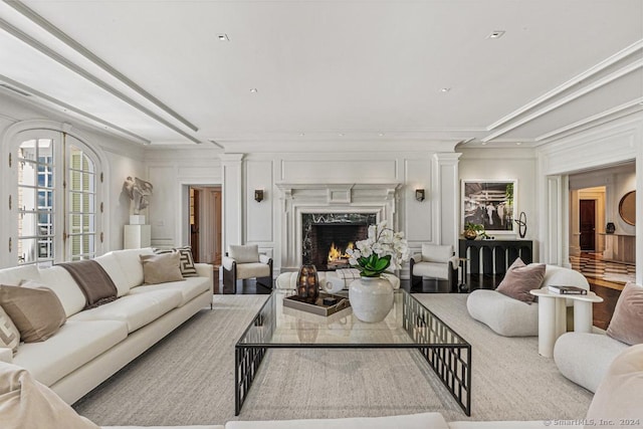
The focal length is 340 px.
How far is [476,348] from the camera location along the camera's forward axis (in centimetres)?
304

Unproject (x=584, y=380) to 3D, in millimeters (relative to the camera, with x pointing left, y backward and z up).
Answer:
(-1696, -2219, -1070)

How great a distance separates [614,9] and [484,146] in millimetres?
4497

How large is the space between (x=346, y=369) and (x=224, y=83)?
3034mm

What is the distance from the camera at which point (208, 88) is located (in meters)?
3.81

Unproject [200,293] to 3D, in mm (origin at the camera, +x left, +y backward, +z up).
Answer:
(1400, -3977, -918)

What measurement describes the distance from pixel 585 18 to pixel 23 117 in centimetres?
569

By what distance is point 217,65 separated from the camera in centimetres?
321

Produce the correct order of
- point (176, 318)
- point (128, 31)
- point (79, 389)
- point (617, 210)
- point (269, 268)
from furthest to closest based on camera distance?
1. point (617, 210)
2. point (269, 268)
3. point (176, 318)
4. point (128, 31)
5. point (79, 389)

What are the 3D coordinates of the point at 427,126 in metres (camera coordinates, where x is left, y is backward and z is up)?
(-1.65, -5.34, 1.37)

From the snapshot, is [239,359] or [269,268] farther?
[269,268]

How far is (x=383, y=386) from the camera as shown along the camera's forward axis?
2367 millimetres

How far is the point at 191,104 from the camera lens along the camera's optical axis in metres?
4.36

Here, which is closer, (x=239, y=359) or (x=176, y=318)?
(x=239, y=359)

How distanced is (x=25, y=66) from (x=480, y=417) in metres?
4.54

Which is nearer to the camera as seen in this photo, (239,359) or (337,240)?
(239,359)

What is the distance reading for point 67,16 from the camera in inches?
94.4

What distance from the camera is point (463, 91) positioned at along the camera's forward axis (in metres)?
3.86

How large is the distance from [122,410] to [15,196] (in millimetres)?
3357

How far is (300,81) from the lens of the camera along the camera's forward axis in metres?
3.58

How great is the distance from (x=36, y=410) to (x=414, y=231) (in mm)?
6023

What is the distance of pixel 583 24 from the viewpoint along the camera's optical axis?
2480 millimetres

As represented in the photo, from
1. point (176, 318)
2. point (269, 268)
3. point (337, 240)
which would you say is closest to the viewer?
point (176, 318)
